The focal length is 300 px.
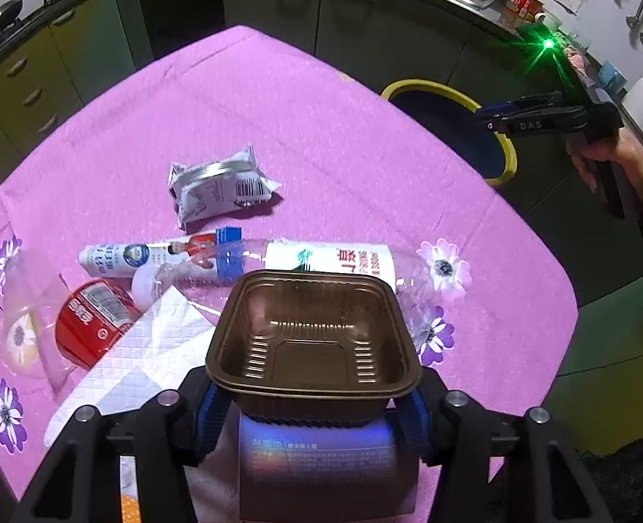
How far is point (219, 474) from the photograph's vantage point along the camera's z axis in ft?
0.380

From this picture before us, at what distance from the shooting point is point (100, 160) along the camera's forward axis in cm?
23.5

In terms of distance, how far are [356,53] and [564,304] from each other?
0.815 metres

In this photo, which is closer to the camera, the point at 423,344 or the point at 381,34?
the point at 423,344

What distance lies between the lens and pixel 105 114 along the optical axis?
25.1 cm

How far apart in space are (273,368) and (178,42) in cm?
151.3

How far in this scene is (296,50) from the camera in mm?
341

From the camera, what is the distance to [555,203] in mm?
675

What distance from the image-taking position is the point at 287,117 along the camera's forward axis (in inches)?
10.97

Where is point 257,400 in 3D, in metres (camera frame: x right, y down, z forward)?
(-0.020, 0.043, 0.084)

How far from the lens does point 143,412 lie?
6.5 centimetres

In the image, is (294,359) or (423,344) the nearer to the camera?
(294,359)

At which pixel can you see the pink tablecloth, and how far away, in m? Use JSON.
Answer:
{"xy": [266, 120], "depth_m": 0.274}

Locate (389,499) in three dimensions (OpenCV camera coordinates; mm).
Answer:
(28, 95, 89)

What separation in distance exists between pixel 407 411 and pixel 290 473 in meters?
0.051

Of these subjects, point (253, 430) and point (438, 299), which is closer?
point (253, 430)

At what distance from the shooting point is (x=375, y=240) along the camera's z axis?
0.762 feet

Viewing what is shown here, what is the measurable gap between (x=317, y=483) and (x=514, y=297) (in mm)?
229
